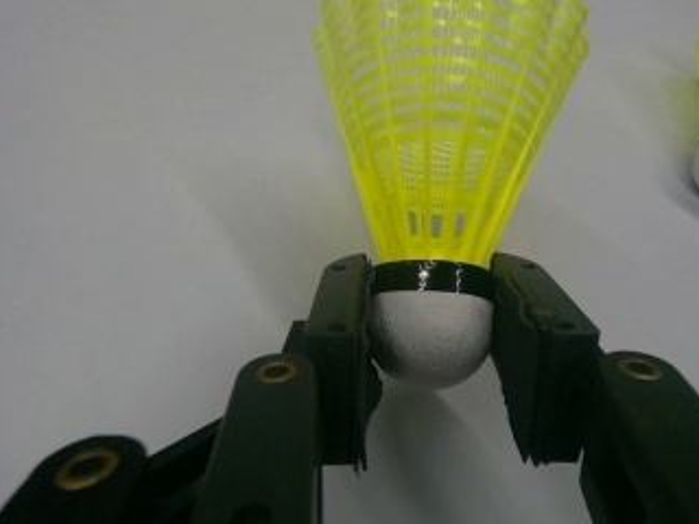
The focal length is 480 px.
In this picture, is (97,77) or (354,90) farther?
(97,77)

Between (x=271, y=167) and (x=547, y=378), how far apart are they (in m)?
0.121

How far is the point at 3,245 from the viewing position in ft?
0.454

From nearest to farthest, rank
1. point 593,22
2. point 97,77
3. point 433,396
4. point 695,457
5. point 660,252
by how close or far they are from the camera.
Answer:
point 695,457 → point 433,396 → point 660,252 → point 97,77 → point 593,22

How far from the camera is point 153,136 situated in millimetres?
163

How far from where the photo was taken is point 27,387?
0.391 ft

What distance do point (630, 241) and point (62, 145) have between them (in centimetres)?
18.9

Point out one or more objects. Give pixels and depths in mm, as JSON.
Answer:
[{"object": "yellow shuttlecock", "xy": [451, 140], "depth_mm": 75}]

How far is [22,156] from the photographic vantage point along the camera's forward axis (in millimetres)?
156

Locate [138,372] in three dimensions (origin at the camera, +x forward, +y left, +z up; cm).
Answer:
(12.3, 5.2, -2.8)

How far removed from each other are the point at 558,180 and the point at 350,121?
11.0cm

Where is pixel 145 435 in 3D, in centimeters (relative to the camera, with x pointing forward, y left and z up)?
(11.5, 4.7, -4.1)

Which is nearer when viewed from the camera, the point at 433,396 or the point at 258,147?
the point at 433,396

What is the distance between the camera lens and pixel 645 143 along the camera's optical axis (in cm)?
18.0

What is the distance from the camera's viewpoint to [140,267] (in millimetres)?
138

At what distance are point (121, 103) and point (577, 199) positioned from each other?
0.163 metres

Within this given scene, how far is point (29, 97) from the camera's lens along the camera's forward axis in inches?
6.64

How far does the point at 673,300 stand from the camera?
0.143 m
